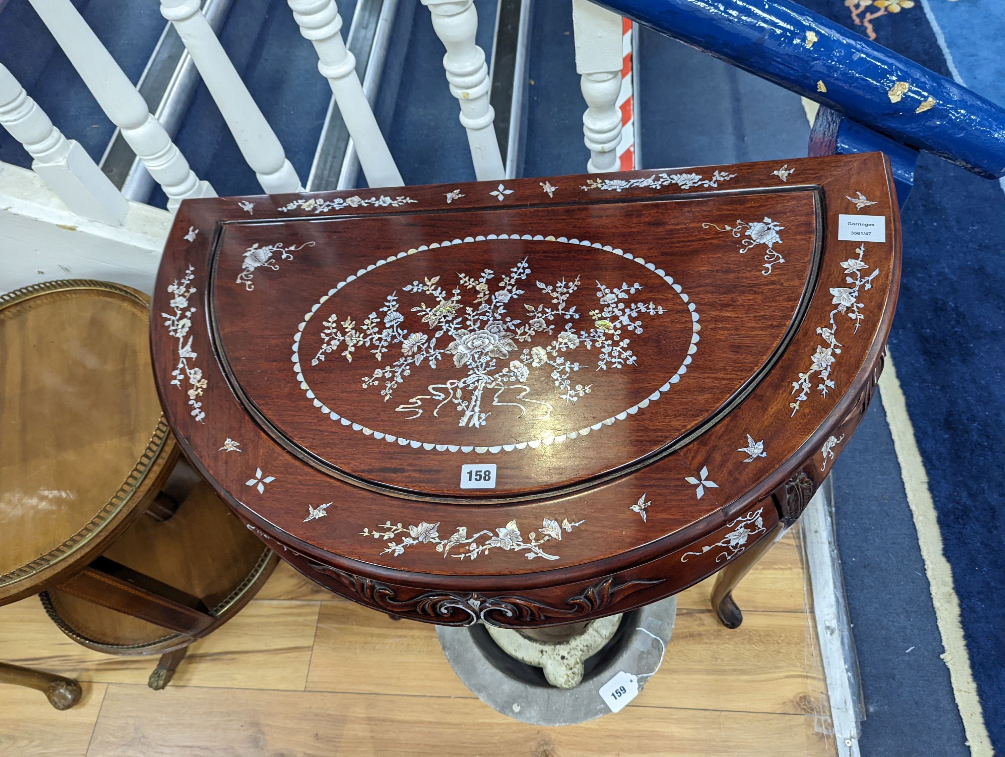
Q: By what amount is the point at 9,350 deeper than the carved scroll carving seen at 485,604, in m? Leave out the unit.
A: 0.513
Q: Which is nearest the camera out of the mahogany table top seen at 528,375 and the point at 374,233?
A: mahogany table top seen at 528,375
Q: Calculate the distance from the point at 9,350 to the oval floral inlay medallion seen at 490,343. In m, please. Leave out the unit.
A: 0.865
